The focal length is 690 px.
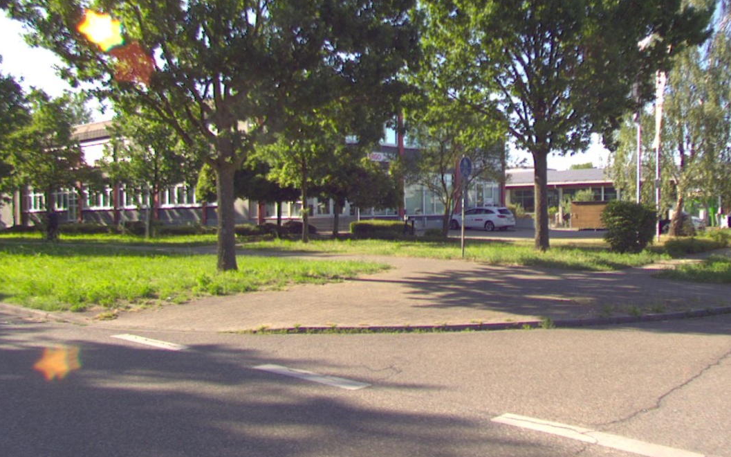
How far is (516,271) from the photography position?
17.3 metres

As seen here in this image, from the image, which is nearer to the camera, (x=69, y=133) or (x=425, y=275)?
(x=425, y=275)

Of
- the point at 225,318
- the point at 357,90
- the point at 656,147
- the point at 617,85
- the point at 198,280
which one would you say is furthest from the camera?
the point at 656,147

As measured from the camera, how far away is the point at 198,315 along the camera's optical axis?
11.2 metres

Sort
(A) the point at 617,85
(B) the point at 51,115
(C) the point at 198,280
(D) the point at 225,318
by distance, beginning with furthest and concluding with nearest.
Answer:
(B) the point at 51,115 → (A) the point at 617,85 → (C) the point at 198,280 → (D) the point at 225,318

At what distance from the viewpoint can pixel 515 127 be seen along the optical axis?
1978 cm

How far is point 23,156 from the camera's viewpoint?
149ft

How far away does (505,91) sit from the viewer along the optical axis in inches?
801

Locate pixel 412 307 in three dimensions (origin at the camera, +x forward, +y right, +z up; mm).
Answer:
(11479, 797, -1275)

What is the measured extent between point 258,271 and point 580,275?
808 centimetres

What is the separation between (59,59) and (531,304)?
10599 millimetres

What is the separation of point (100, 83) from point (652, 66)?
14762mm

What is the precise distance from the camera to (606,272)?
56.2 ft

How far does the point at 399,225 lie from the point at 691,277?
91.4 ft

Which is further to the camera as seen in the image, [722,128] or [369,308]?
[722,128]

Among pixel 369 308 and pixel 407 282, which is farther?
pixel 407 282

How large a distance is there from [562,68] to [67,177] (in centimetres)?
3430

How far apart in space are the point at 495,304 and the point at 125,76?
353 inches

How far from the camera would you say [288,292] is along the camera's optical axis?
45.0 ft

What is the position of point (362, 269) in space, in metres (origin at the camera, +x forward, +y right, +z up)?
(17.23, -0.03, -0.99)

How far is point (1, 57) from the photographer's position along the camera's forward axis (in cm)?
5371

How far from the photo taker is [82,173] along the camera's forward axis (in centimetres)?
4408

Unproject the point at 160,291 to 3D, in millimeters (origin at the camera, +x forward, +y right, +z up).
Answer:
(13871, -3988, -1190)
